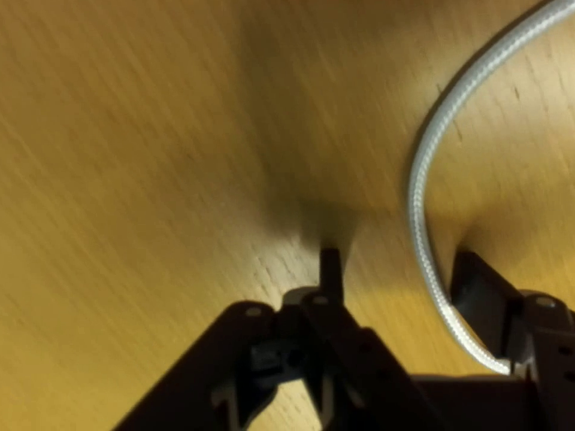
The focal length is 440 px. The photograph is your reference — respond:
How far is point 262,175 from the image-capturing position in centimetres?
16.0

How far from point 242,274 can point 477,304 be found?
89mm

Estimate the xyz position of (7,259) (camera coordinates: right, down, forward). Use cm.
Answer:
(-11.3, 1.8, 18.7)

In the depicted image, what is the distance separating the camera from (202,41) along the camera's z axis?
0.145m

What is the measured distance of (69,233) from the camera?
0.179 m

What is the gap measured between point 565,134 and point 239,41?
11.4cm

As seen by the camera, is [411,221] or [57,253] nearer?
[411,221]

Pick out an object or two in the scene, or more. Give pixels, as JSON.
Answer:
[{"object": "rope", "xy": [418, 197]}]

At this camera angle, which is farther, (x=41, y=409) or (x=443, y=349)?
(x=41, y=409)

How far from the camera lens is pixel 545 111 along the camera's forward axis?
141mm

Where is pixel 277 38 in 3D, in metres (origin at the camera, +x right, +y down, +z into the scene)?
(-0.003, -0.057, 0.142)

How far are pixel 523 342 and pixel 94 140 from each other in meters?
0.149

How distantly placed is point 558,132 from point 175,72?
0.131 m

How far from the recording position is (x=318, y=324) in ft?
0.367

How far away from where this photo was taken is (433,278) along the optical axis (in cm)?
16.8

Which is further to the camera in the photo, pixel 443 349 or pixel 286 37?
pixel 443 349

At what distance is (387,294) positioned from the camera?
175mm

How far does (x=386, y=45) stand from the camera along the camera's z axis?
0.139 metres
